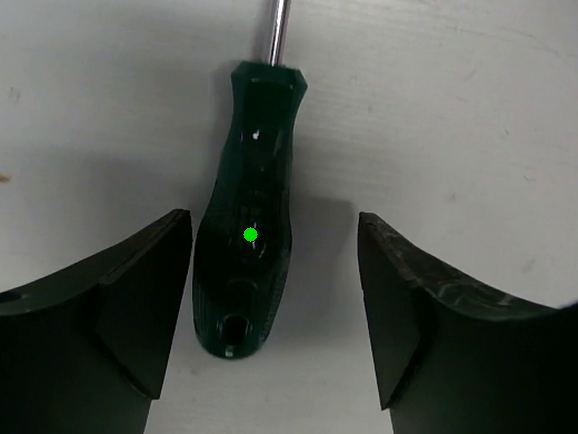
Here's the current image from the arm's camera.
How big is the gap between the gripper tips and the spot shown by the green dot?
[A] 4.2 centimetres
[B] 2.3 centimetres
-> B
